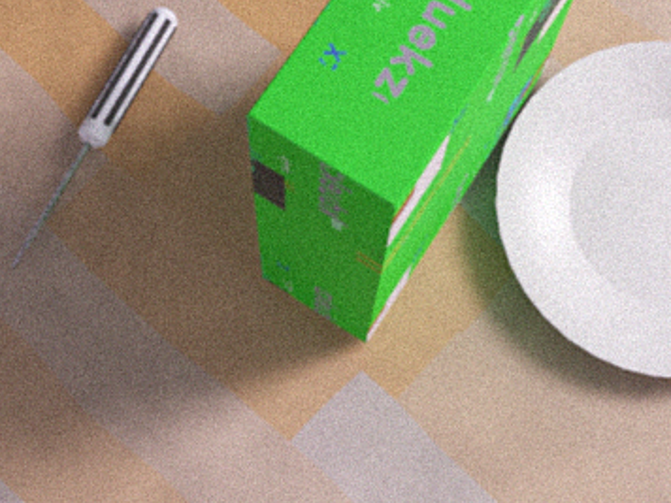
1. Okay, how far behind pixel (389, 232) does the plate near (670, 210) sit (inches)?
7.9 inches
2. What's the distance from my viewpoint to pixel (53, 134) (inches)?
27.7 inches
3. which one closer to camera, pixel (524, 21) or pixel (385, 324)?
pixel (524, 21)
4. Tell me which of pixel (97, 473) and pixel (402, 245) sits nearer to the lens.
pixel (402, 245)
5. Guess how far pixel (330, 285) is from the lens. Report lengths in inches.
24.3 inches
